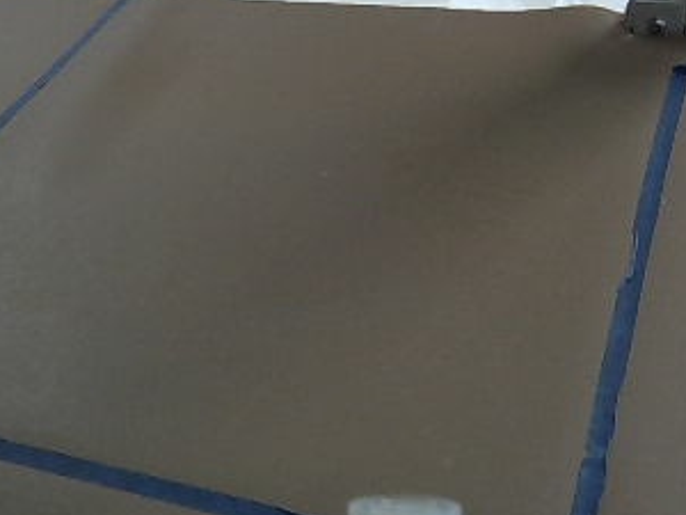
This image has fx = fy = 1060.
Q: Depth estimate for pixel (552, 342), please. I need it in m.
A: 0.461 m
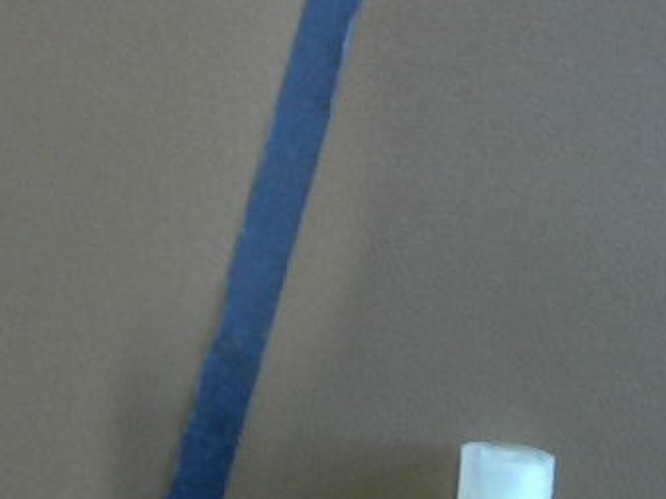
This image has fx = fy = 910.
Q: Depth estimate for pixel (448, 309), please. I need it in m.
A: 0.162 m
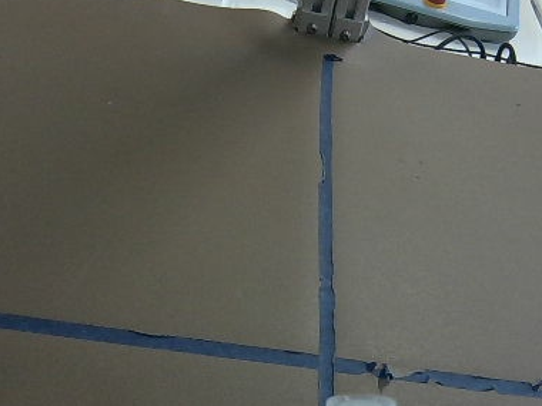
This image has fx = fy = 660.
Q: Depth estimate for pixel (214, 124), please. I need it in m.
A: 0.528 m
